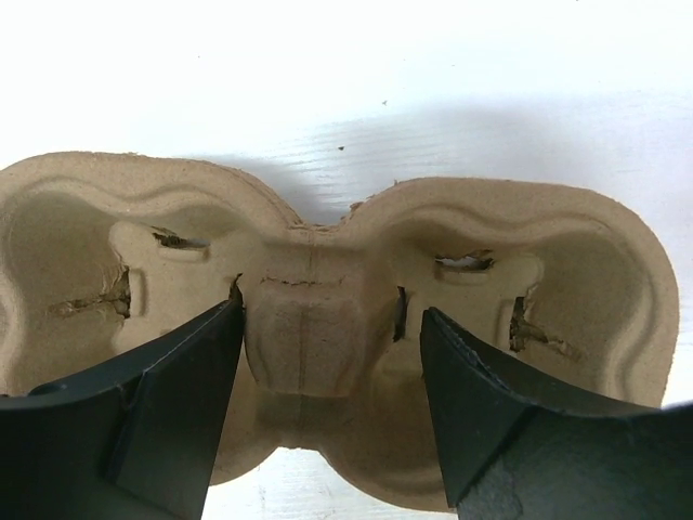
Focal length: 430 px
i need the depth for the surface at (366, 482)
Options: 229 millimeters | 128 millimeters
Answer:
128 millimeters
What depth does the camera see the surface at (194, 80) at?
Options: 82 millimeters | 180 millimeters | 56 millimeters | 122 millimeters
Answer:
180 millimeters
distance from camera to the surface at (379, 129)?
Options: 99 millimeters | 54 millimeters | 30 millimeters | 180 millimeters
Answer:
180 millimeters
